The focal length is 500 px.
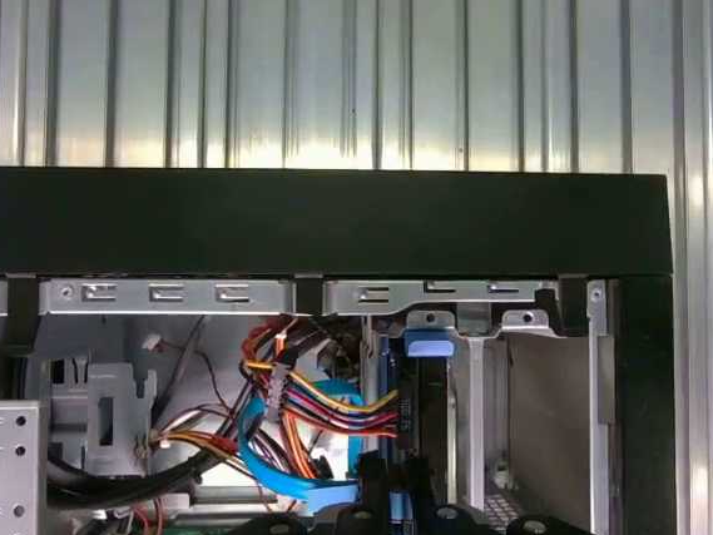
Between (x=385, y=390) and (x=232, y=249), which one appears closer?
(x=232, y=249)

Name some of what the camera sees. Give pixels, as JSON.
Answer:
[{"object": "cables", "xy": [323, 410]}]

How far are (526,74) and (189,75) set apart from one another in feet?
0.778

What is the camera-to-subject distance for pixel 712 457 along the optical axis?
1.110ft

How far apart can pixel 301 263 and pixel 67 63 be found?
0.285m

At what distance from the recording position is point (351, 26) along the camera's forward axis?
353 millimetres

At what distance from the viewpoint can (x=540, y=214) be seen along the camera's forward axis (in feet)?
0.555

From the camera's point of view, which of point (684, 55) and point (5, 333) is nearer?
point (5, 333)

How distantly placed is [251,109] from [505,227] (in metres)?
0.236

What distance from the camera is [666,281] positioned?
168 mm

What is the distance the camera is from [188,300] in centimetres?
16.8

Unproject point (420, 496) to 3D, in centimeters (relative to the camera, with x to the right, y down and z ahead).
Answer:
(1.6, 5.7, 12.1)

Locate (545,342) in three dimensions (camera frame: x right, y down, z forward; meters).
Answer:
(0.098, 0.039, 0.253)

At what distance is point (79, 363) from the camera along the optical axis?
0.315 metres

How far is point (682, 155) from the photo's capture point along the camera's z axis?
0.353 metres

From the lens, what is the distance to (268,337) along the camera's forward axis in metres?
0.207

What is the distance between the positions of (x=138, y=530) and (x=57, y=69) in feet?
1.011

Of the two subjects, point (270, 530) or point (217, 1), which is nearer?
point (270, 530)
